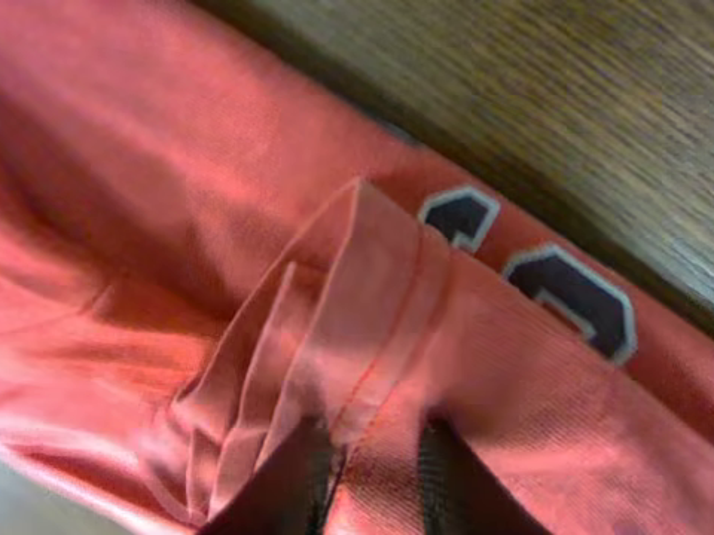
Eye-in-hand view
Input: How far forward along the gripper's pointing direction does the T-shirt at x=208, y=268 sit relative to the gripper's fingertips? Roughly is fine.
Output: 20 mm
Input: Distance and direction, both horizontal and vertical, from the gripper's aim to the T-shirt at x=208, y=268? Roughly is fine.
Output: left 34 mm / up 28 mm
